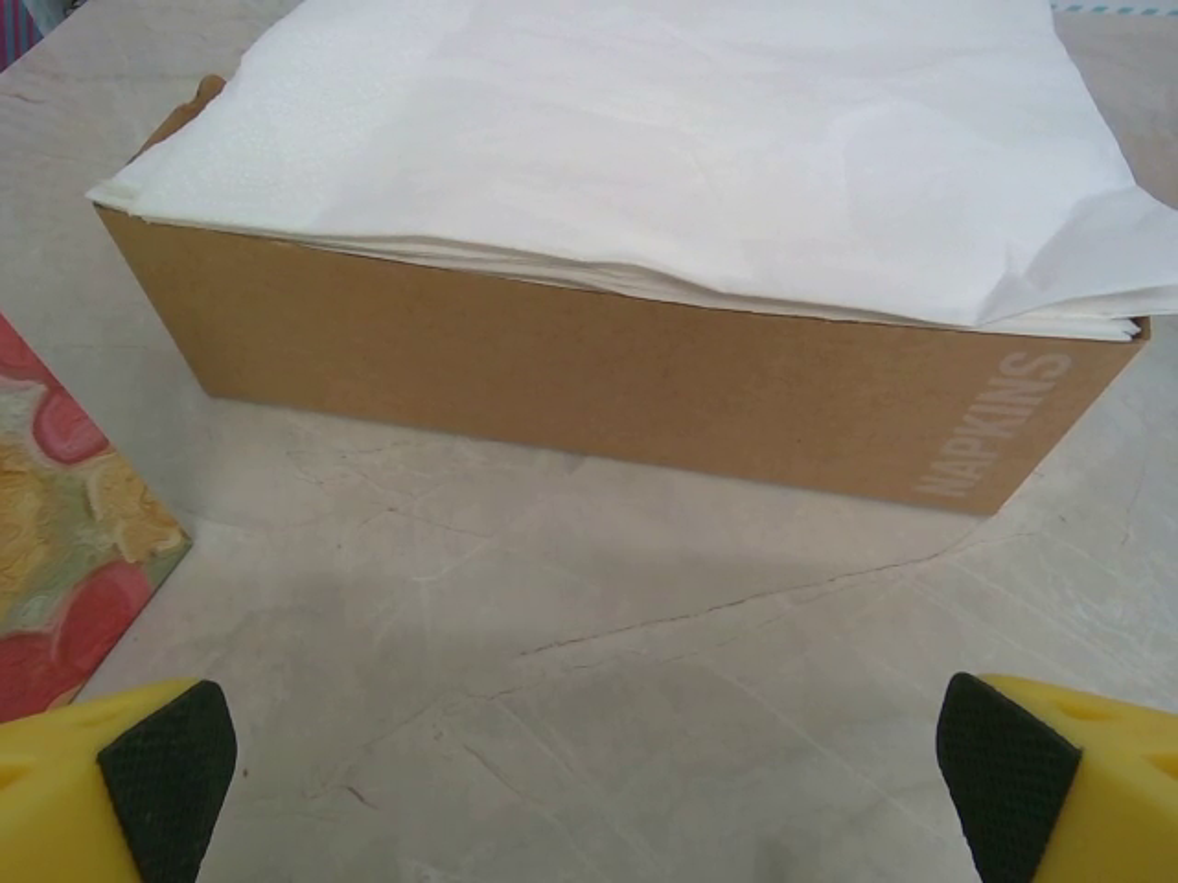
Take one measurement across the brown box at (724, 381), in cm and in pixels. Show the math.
Real size ~ 19.9 cm
Edges: (162, 319), (1075, 421)
Size in pixels = sqrt((1075 - 162)**2 + (421 - 319)**2) = 919 px
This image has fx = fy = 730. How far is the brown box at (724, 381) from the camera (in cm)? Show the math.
Depth = focal length * real size / size in pixels = 730 * 19.9 / 919 = 15.8 cm
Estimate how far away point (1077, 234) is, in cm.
13.7
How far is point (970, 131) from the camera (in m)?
0.159
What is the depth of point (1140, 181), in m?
0.257
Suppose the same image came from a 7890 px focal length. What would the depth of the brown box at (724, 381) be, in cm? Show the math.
Depth = focal length * real size / size in pixels = 7890 * 19.9 / 919 = 170.8 cm
